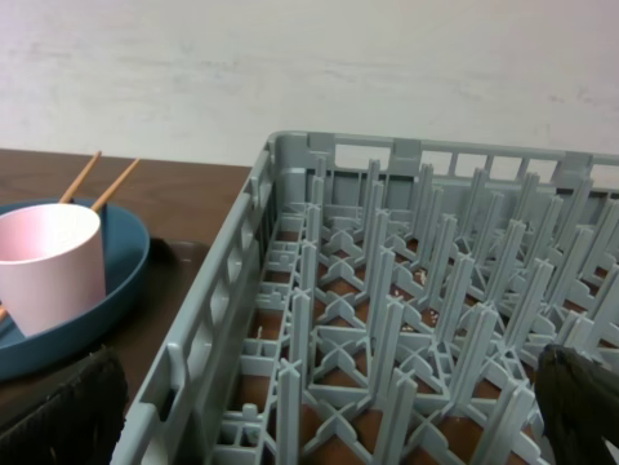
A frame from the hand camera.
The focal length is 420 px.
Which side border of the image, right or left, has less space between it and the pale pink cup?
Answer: Left
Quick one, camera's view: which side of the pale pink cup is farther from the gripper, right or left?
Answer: Left
